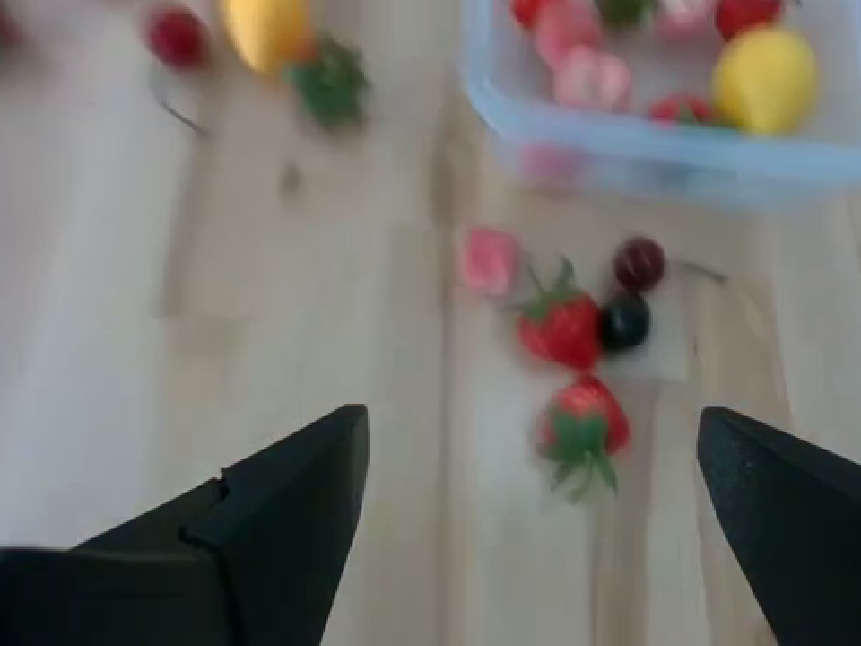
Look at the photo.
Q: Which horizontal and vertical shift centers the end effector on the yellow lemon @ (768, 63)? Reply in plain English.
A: The lateral and vertical move bringing the gripper in line with the yellow lemon @ (768, 63) is 11 centimeters right and 8 centimeters up.
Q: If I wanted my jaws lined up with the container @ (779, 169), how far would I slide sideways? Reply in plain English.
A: The lateral move that lines the hand up with the container @ (779, 169) is 9 centimeters right.
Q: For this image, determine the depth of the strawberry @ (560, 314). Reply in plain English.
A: The camera sees the strawberry @ (560, 314) at a depth of 22 centimeters.
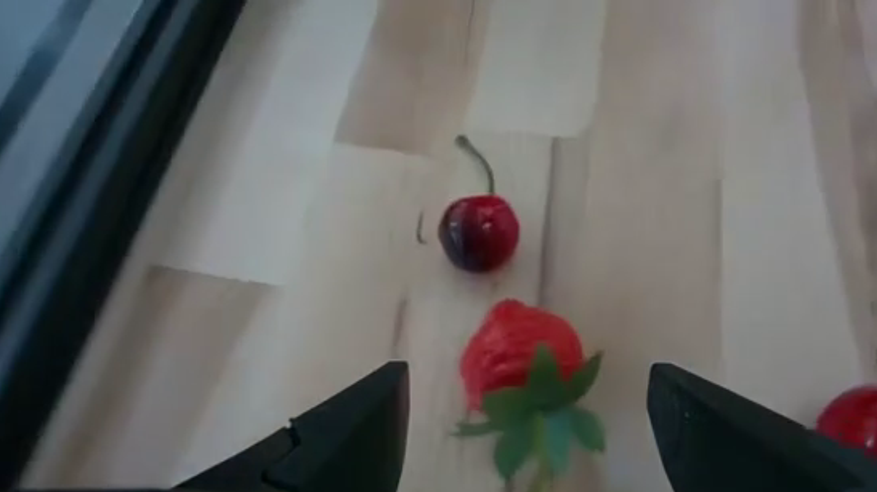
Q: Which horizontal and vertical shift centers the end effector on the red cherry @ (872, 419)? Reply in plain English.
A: The lateral and vertical move bringing the gripper in line with the red cherry @ (872, 419) is 8 centimeters right and 2 centimeters down.
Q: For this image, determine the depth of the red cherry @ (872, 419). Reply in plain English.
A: The camera sees the red cherry @ (872, 419) at a depth of 12 centimeters.
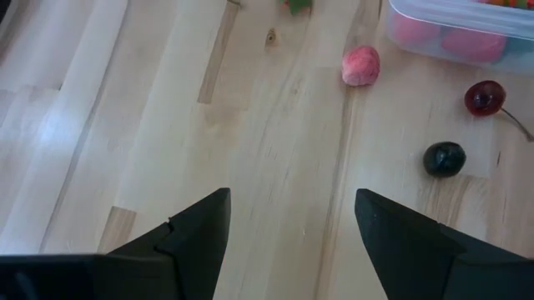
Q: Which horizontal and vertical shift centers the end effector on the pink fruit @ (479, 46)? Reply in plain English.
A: The lateral and vertical move bringing the gripper in line with the pink fruit @ (479, 46) is 13 centimeters right and 6 centimeters up.
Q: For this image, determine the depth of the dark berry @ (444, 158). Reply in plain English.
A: The camera sees the dark berry @ (444, 158) at a depth of 17 centimeters.
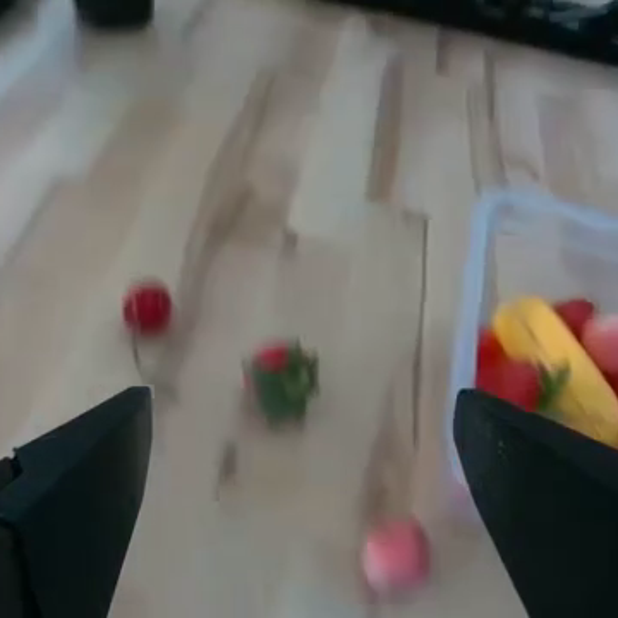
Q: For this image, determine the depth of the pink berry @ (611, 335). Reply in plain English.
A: The camera sees the pink berry @ (611, 335) at a depth of 26 centimeters.
